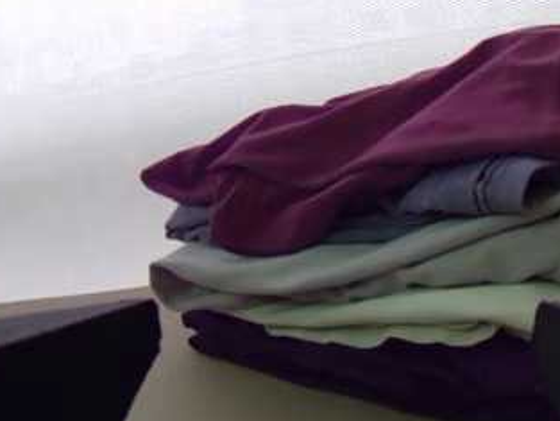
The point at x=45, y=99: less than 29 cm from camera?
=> no
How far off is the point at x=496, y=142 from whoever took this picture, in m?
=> roughly 0.257 m
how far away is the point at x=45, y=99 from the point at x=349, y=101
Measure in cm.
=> roughly 39.0 cm
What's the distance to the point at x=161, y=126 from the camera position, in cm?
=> roughly 61.8 cm
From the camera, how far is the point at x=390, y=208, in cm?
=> roughly 31.4 cm
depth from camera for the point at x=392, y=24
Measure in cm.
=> roughly 58.5 cm
